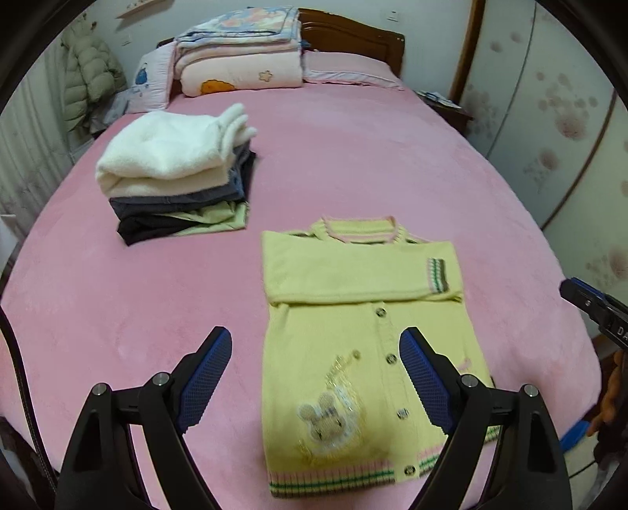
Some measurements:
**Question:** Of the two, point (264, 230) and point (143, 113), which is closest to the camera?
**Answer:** Point (264, 230)

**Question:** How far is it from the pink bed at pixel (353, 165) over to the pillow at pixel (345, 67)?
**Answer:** 106.7 cm

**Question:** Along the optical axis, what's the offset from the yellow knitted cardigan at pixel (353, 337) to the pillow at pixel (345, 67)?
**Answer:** 76.8 cm

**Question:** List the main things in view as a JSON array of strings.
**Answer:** ["bed", "cardigan", "stack of folded clothes", "pillows", "folded bedding", "headboard", "nightstand", "wardrobe", "curtain", "padded jacket", "gripper jaws"]

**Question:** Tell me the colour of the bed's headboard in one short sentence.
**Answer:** The headboard is dark brown.

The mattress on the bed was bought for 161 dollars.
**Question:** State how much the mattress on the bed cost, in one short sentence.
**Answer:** The mattress cost 161 dollars.

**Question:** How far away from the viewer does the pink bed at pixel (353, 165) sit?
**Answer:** 54.8 cm

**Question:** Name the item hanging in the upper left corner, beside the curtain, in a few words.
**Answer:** A pale padded jacket

